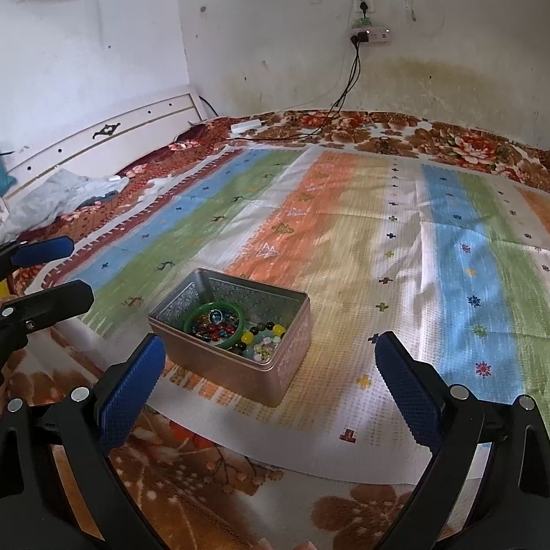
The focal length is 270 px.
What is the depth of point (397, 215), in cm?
48.0
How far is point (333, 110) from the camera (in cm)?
106.8
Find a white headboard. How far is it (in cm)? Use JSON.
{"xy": [98, 138], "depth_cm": 87.2}
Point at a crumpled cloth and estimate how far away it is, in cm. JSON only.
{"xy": [63, 196], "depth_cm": 65.8}
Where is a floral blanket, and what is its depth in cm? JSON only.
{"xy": [187, 475], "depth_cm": 17.3}
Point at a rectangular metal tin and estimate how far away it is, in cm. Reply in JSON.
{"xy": [205, 364], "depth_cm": 23.7}
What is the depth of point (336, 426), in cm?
19.8
